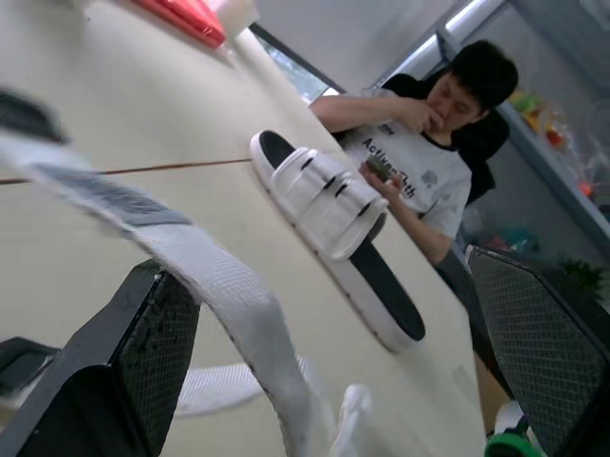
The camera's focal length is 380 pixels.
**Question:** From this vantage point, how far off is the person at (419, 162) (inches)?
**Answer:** 42.1 inches

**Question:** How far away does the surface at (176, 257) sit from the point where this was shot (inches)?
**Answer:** 2.9 inches

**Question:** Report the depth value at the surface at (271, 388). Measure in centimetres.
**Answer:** 7.9 centimetres

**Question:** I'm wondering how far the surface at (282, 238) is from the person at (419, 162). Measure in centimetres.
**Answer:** 83.2 centimetres

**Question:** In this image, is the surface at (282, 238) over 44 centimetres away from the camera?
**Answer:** no

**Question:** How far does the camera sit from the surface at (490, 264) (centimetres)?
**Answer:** 9.3 centimetres

